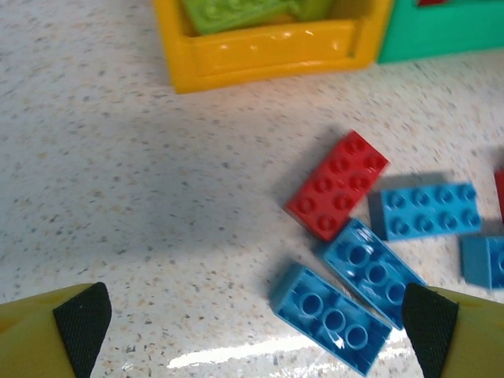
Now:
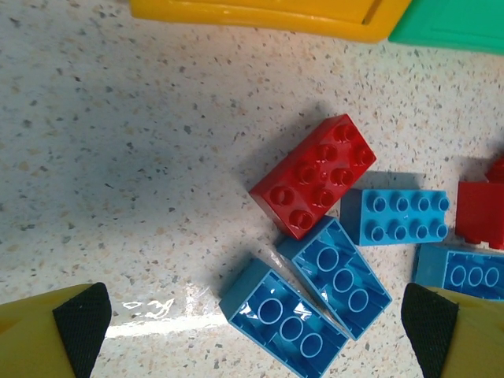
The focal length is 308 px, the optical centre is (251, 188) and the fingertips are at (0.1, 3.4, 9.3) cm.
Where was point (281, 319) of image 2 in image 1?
[324, 312]
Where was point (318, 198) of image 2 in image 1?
[339, 203]
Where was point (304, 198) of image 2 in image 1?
[326, 205]
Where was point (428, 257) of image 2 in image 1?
[470, 250]
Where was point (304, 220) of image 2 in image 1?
[330, 224]
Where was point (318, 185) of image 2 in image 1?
[337, 192]
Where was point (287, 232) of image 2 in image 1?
[318, 236]
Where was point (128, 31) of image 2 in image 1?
[176, 103]
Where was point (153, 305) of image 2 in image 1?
[215, 308]
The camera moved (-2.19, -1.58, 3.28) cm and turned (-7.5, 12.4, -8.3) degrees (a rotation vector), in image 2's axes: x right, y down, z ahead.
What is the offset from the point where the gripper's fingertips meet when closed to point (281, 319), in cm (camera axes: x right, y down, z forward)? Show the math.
Match in image 1: (324, 312)
Lens distortion: small
Corrected for the turn = (324, 312) rotated by (7.5, -12.4, 8.3) degrees = (240, 269)
Disparity in y = 269 - 319 = -50 px
Pixels from centre = 269 - 188 = 81 px
Depth = (focal length · move down - pixels from centre · move ahead) / disparity = (308 · (-1.58) - 81 · 3.28) / (-50) = (-486.64 - 265.68) / (-50) = -752.32 / (-50) = 15.0 cm
Right of the camera = (x - centre x) · depth / focal length = (281 - 251) · 15.0 / 308 = 1.5 cm
Down from the camera = (y - centre y) · depth / focal length = (319 - 188) · 15.0 / 308 = 6.4 cm
From the fingertips = (right, down, depth) - fingertips = (1.5, 6.4, 15.0) - (0.1, 3.4, 9.3) = (1.4, 3.0, 5.7) cm
Between the fingers? no
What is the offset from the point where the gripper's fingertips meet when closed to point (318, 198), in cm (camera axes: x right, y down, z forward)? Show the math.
Match in image 1: (339, 203)
Lens distortion: small
Corrected for the turn = (339, 203) rotated by (7.5, -12.4, 8.3) degrees = (270, 170)
Disparity in x = 270 - 318 = -48 px
Pixels from centre = 270 - 251 = 19 px
Depth = (focal length · move right - pixels from centre · move ahead) / disparity = (308 · (-2.19) - 19 · 3.28) / (-48) = (-674.52 - 62.32) / (-48) = -736.84 / (-48) = 15.4 cm
Right of the camera = (x - centre x) · depth / focal length = (318 - 251) · 15.4 / 308 = 3.3 cm
Down from the camera = (y - centre y) · depth / focal length = (198 - 188) · 15.4 / 308 = 0.5 cm
From the fingertips = (right, down, depth) - fingertips = (3.3, 0.5, 15.4) - (0.1, 3.4, 9.3) = (3.2, -2.9, 6.1) cm
Between the fingers? no
